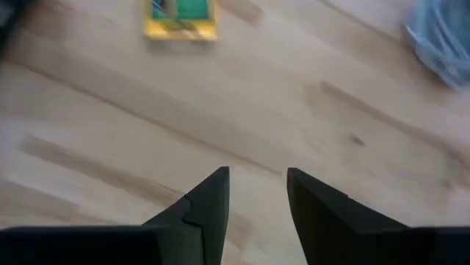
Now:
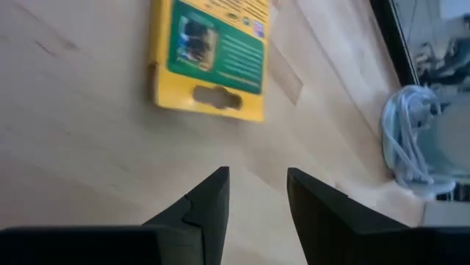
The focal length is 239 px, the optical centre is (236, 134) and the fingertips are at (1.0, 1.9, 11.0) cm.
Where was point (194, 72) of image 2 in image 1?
[163, 15]
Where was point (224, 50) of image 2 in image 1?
out of view
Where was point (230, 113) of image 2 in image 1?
[192, 36]
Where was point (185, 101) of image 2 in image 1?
[162, 34]
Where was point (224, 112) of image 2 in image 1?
[187, 36]
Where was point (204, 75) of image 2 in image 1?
[169, 16]
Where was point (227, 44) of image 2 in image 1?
out of view
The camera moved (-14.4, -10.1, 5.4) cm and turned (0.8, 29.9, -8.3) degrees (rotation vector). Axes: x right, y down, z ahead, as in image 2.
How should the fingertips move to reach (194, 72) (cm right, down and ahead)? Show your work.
Same point in image 1: (163, 15)
Lens distortion: small
With the camera's turn undone = (163, 15) rotated by (-0.8, -29.9, 8.3) degrees = (13, -47)
Parallax in x = 13 - 194 = -181 px
Pixels from centre = 13 - 236 = -223 px
Depth = (focal length × move right - pixels from centre × move ahead) / parallax = (239 × (-14.4) - (-223) × 5.4) / (-181) = (-3441.6 - (-1204.2)) / (-181) = -2237.4 / (-181) = 12.4 cm
Right of the camera = (x - centre x) × depth / focal length = (194 - 236) × 12.4 / 239 = -2.2 cm
Down from the camera = (y - centre y) × depth / focal length = (72 - 134) × 12.4 / 239 = -3.2 cm
Offset = (right, down, depth) - fingertips = (-2.2, -3.2, 12.4) - (1.0, 1.9, 11.0) = (-3.2, -5.1, 1.4) cm
Would closing now pinch that exact spot? no
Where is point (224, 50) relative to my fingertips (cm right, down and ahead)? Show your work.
Same point in image 1: out of view, so can't triangulate
Depth by eye ≈ 13.1 cm
Right of the camera = (x - centre x) × depth / focal length = (224 - 236) × 13.1 / 239 = -0.7 cm
Down from the camera = (y - centre y) × depth / focal length = (50 - 134) × 13.1 / 239 = -4.6 cm
Offset = (right, down, depth) - fingertips = (-0.7, -4.6, 13.1) - (1.0, 1.9, 11.0) = (-1.7, -6.5, 2.1) cm
Would closing now pinch that exact spot? no
